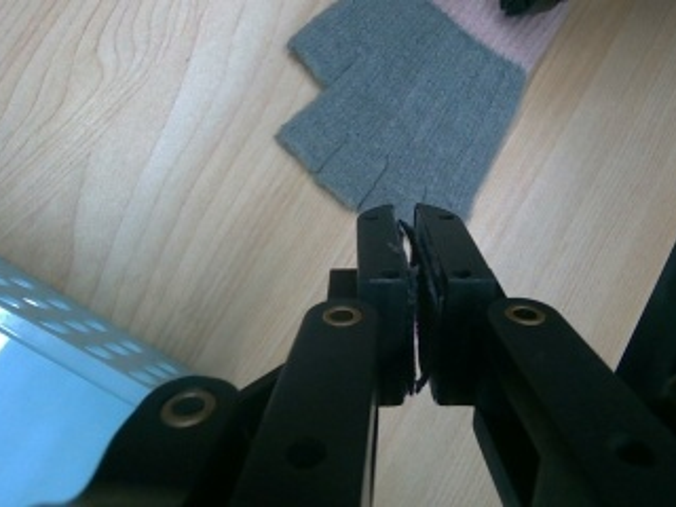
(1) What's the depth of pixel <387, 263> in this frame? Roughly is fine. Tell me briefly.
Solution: Pixel <387, 263> is at a depth of 9 centimeters.
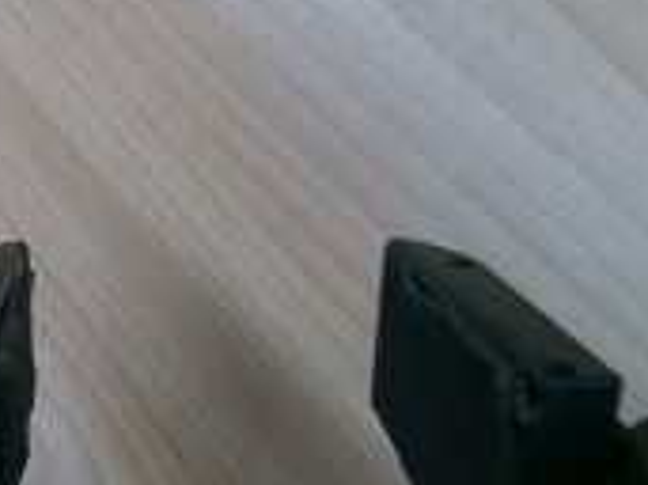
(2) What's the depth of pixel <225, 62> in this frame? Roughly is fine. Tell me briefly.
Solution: Pixel <225, 62> is at a depth of 14 centimeters.
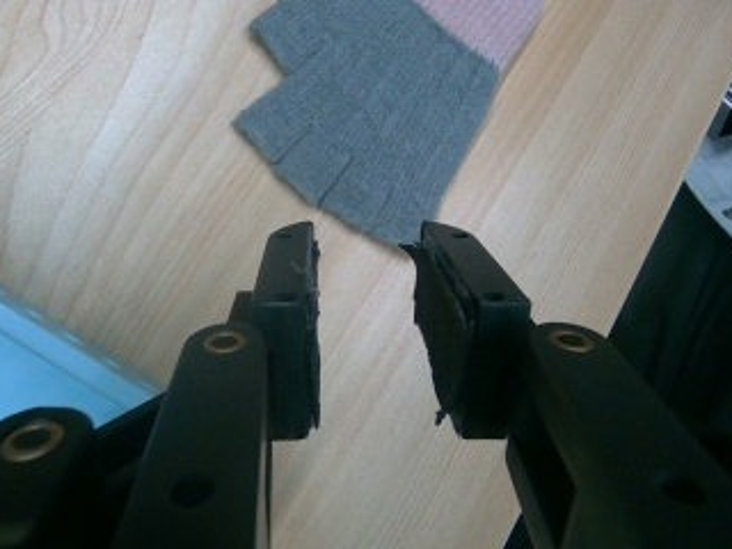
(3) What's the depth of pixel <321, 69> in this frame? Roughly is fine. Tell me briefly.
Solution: Pixel <321, 69> is at a depth of 22 centimeters.
